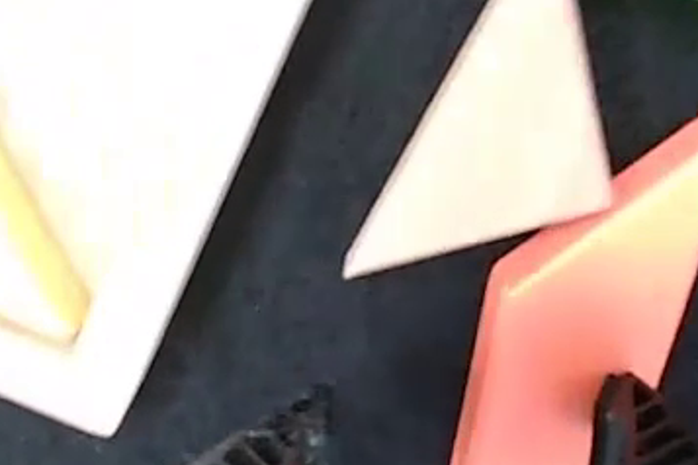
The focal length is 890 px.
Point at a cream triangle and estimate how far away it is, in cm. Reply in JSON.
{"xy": [503, 129], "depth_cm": 10.3}
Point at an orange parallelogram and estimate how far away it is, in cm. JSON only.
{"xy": [591, 315], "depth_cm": 11.7}
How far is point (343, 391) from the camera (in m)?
0.13
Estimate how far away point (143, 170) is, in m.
0.11
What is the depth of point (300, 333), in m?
0.13
